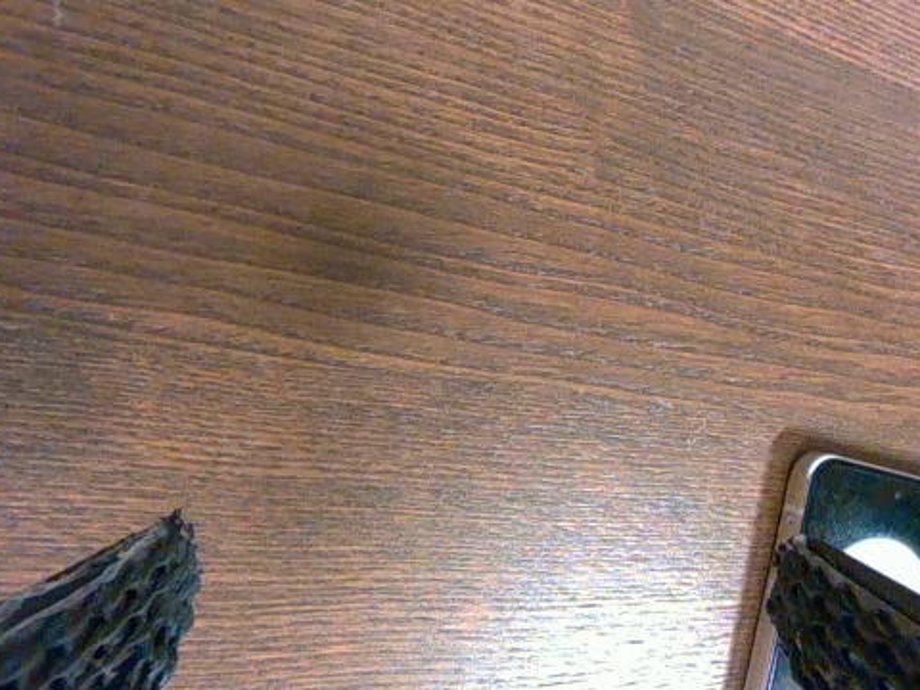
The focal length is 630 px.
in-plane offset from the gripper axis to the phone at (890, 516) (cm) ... right: 11.6, then down: 5.2
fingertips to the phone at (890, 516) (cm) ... 14.5
